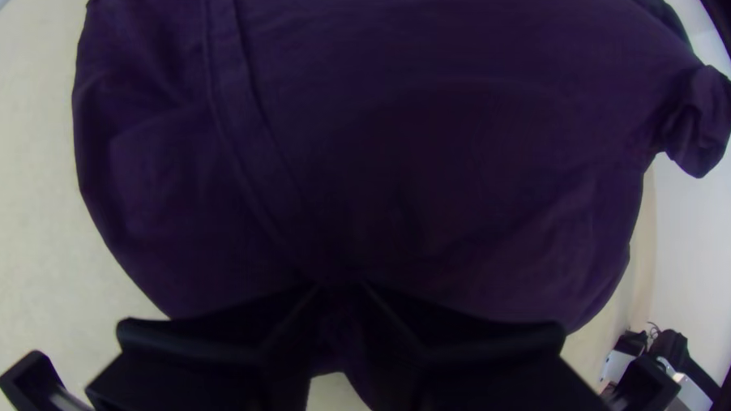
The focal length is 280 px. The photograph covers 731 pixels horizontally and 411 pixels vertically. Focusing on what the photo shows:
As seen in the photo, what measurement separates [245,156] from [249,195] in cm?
1.6

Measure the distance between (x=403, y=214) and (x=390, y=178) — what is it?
0.050ft

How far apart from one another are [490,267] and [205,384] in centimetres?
12.5

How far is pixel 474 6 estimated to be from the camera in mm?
118

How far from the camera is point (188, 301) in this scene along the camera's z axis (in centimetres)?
9.6

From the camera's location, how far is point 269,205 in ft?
0.340

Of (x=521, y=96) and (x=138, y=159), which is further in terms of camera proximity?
(x=521, y=96)

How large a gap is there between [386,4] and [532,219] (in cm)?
12.7

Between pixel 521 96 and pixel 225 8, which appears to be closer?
pixel 225 8

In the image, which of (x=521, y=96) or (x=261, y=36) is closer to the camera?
(x=261, y=36)

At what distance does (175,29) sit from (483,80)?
152mm

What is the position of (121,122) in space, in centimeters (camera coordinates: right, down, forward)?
(-11.1, -4.1, 8.8)

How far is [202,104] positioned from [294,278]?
0.270ft

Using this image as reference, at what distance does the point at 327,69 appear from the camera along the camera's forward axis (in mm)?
107

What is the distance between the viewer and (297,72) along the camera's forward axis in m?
0.104

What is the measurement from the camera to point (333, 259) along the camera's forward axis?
109mm

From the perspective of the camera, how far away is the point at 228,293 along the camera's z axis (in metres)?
0.100

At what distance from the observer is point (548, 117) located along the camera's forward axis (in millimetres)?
127

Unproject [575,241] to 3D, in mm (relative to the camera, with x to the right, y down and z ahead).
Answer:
(126, 19, 131)

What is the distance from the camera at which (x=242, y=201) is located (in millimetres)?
102

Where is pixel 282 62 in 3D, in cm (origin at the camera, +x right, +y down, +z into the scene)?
(-3.3, -6.1, 10.3)
